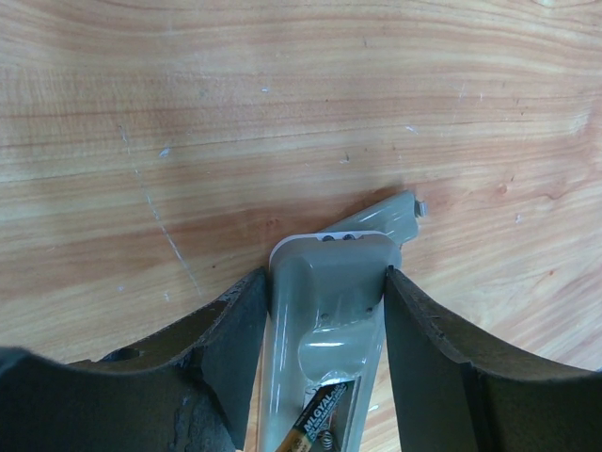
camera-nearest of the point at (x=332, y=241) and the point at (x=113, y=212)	the point at (x=113, y=212)
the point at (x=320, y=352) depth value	14.6 centimetres
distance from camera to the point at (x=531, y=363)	6.6 centimetres
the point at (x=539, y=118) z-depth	20.1 centimetres
